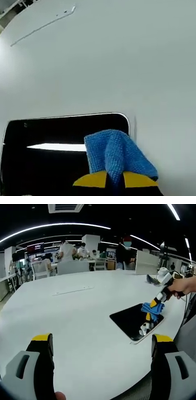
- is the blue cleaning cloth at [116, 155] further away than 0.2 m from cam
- Nope
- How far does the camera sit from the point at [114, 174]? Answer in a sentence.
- I'd estimate 0.09 m.
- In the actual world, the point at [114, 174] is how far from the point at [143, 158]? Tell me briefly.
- Approximately 0.03 m.
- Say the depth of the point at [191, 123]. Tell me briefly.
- 0.12 m from the camera.
